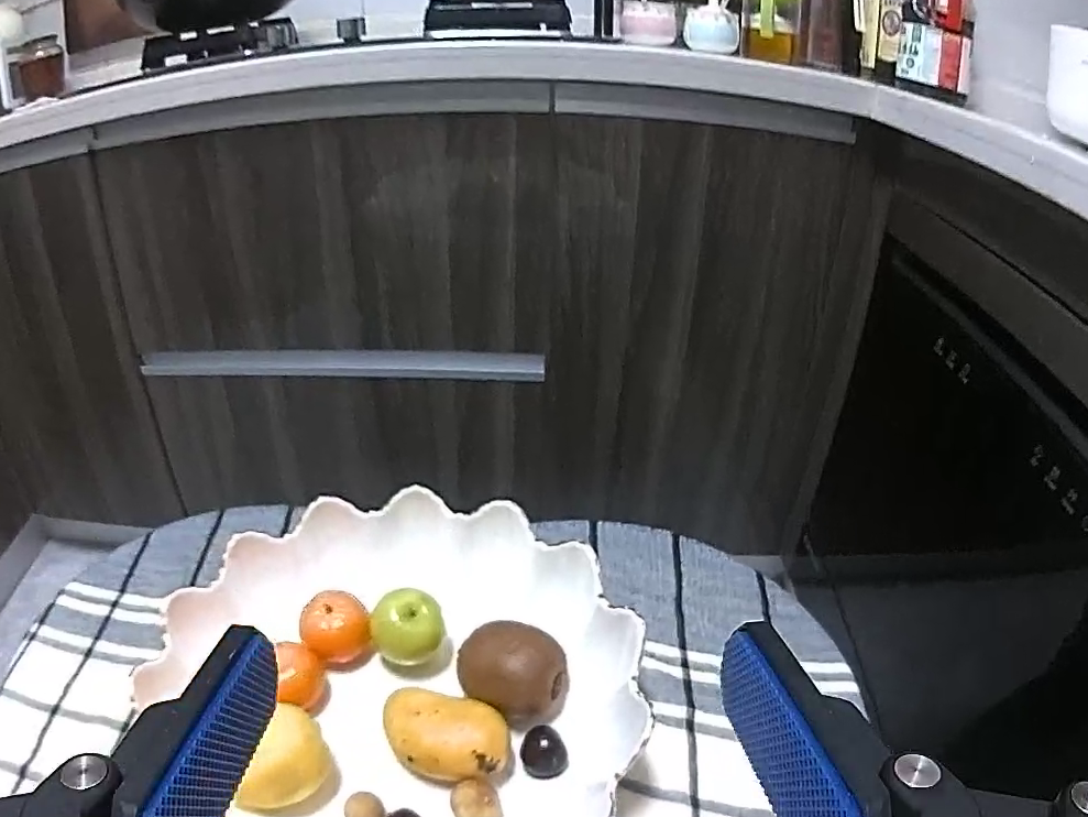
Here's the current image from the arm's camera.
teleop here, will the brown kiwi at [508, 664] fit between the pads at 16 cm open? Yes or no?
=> yes
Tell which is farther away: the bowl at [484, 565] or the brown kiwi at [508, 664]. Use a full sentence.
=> Seen from the camera, of the bowl at [484, 565] and the brown kiwi at [508, 664] the further one is the bowl.
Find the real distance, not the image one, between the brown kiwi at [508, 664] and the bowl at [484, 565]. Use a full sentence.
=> The 3D distance between the brown kiwi at [508, 664] and the bowl at [484, 565] comes to 9.4 cm.
